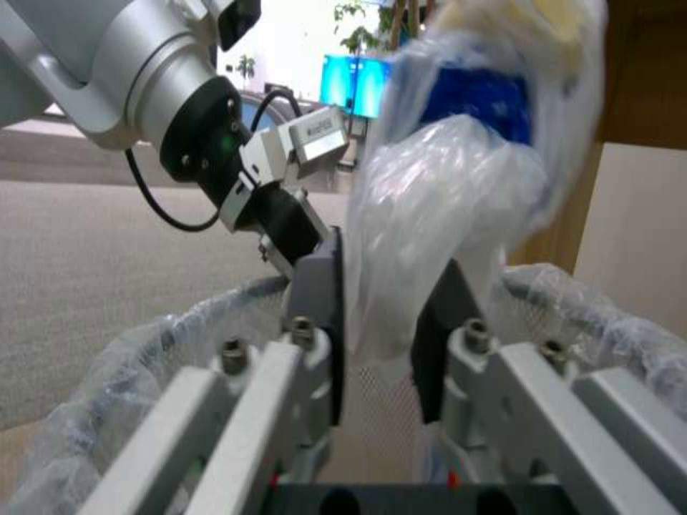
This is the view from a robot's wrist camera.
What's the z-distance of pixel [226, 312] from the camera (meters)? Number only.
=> 0.189
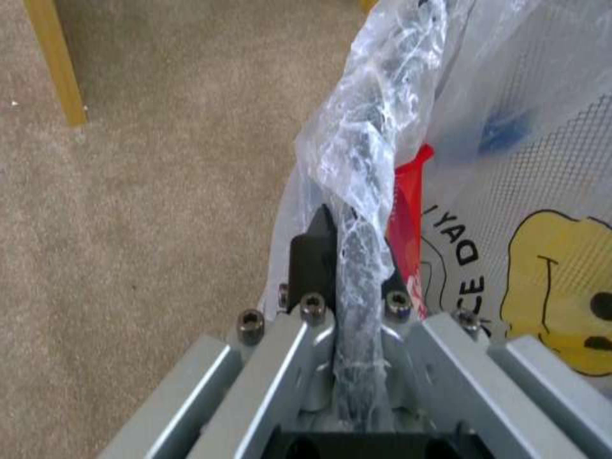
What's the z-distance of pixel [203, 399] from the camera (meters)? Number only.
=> 0.077
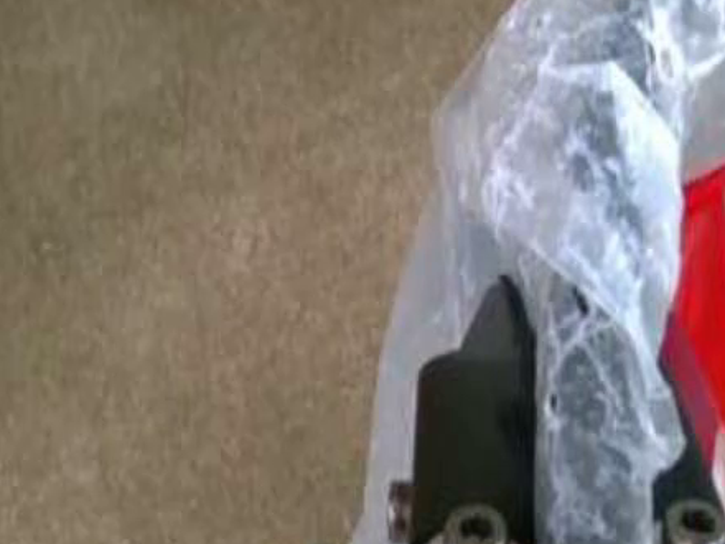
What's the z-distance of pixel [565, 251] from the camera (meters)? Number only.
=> 0.109
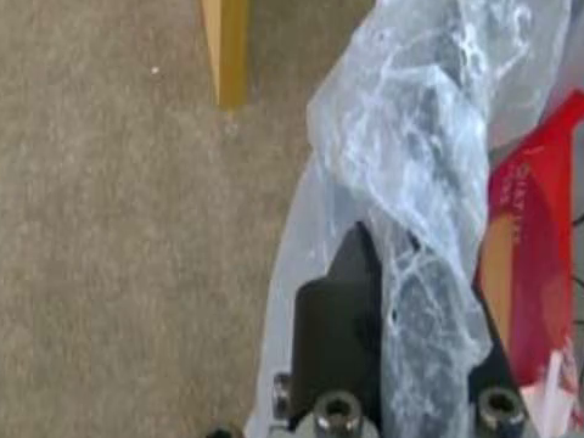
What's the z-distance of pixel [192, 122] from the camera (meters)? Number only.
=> 0.602
